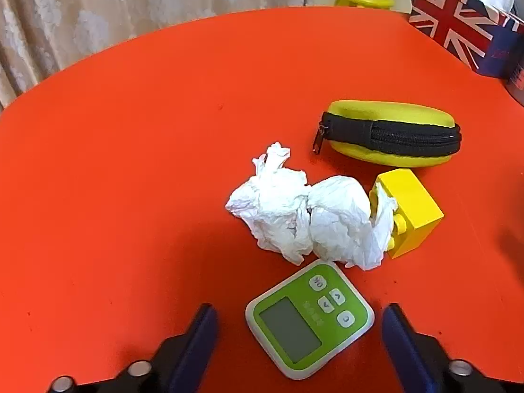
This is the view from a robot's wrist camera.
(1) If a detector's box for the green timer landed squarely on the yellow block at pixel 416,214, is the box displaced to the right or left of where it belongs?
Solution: right
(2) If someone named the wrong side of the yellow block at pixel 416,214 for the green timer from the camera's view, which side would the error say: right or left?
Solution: right
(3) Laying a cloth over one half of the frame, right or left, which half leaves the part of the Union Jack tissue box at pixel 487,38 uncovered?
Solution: left
